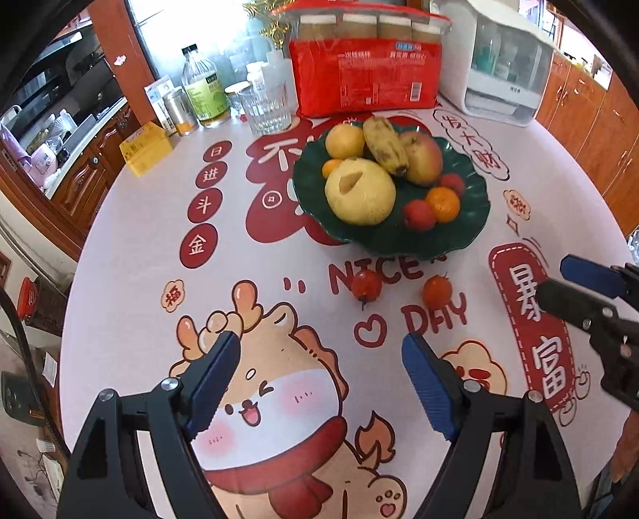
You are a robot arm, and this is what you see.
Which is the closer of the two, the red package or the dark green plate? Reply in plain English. The dark green plate is nearer.
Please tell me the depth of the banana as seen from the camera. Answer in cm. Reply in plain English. Close to 20.7 cm.
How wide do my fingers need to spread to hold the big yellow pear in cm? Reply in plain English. Looks like 6.9 cm.
